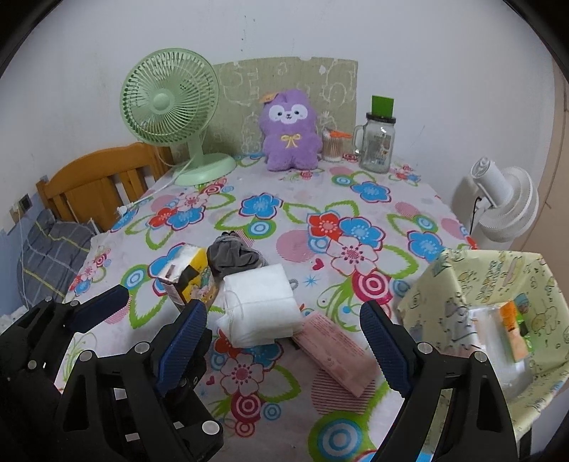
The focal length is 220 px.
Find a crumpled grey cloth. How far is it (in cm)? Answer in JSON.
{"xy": [233, 254], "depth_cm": 24.5}
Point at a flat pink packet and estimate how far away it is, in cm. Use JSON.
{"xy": [332, 351], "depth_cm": 17.9}
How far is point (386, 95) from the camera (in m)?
0.461
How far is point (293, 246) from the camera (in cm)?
29.8
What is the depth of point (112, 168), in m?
0.577
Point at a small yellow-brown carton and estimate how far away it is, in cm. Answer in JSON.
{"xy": [188, 273], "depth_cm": 18.3}
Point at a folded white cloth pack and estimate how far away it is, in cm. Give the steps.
Location: (261, 305)
Endpoints: (221, 317), (294, 298)
Apparent span = √((294 − 221)² + (317 − 298)²) = 75 px
Physical span ≈ 7.3 cm
Depth = focal length × physical span ÷ apparent span = 220 × 7.3 ÷ 75 = 21.4 cm
